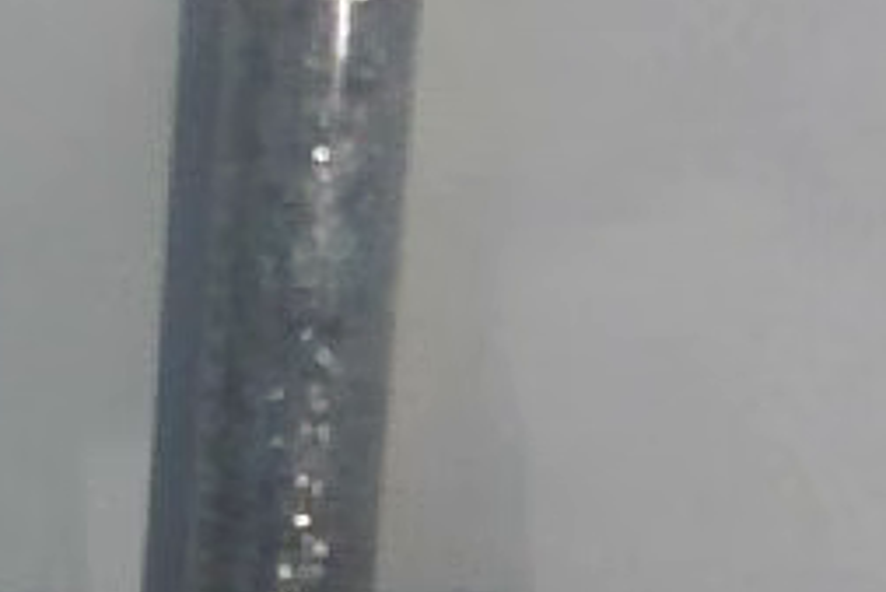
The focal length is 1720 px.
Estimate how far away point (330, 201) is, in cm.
12.7
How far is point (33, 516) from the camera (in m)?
0.136
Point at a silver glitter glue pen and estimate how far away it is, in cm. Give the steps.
Location: (306, 373)
Opposite edges: (167, 299), (394, 317)
Span in the image = √((394 - 167)² + (317 - 299)²) = 228 px
True span ≈ 1.8 cm
Distance from the camera = focal length · true span / span in the image = 1720 · 1.8 / 228 = 13.6 cm
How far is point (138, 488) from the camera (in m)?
0.135
